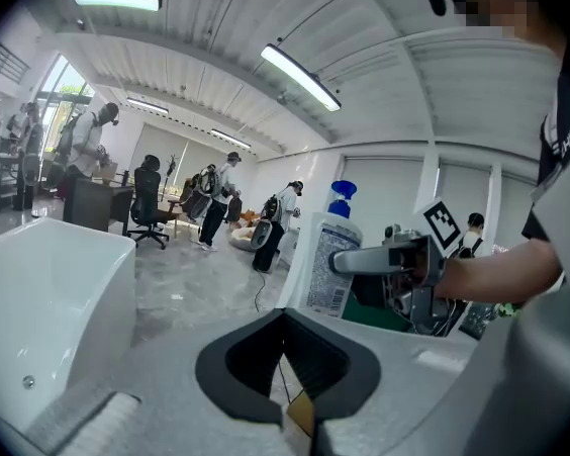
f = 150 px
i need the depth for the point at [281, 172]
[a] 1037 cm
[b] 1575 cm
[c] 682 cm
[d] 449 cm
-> [d]
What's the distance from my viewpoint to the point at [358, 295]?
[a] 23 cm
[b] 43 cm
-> [a]
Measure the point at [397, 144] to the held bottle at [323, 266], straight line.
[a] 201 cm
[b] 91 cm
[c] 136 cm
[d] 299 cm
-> [d]
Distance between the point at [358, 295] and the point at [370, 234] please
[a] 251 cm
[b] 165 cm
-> [a]
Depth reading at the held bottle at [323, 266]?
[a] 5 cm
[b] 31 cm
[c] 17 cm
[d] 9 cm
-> [c]
